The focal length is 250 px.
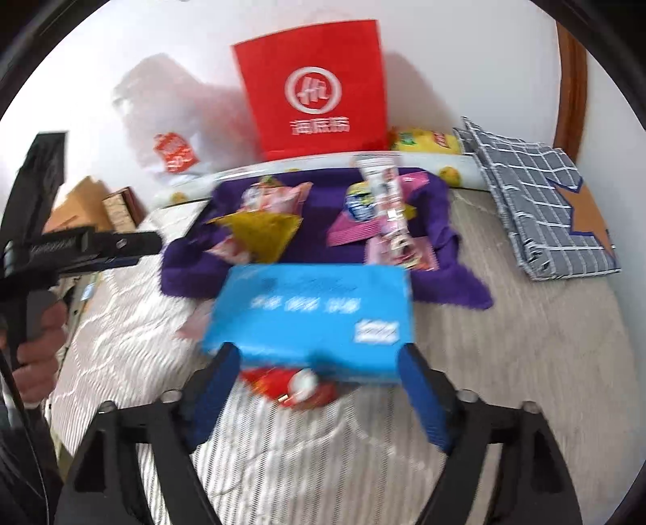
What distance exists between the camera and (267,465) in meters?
0.15

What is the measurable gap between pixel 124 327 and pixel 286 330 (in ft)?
0.90

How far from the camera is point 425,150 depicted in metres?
0.36

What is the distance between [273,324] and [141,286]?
281 millimetres

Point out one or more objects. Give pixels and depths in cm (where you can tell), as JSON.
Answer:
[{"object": "red paper bag", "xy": [315, 89], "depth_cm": 30.0}, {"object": "purple cloth-lined tray", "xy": [436, 194], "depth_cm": 29.3}, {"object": "red snack", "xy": [294, 387], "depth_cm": 15.5}, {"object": "pink packet", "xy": [359, 225], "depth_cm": 26.2}, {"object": "long white bar", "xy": [387, 198], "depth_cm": 21.1}, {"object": "grey checked cloth", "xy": [541, 210]}]

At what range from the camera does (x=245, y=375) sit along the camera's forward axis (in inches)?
6.43

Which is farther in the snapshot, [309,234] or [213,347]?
[309,234]

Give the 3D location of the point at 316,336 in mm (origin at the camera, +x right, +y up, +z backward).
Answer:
(-1, -36, -161)

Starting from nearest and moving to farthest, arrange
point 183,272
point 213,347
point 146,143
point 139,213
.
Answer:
point 213,347, point 183,272, point 146,143, point 139,213

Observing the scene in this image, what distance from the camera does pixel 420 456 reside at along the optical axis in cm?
14.2

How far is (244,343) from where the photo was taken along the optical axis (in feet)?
0.55

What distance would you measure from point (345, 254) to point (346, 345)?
0.14 meters

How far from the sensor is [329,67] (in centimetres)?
26.7

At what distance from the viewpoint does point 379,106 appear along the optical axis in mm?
303

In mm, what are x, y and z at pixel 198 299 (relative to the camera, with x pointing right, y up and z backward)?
(-145, -23, -276)

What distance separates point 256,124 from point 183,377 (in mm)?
402

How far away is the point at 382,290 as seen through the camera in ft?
0.57

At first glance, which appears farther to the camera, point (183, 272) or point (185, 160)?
point (185, 160)
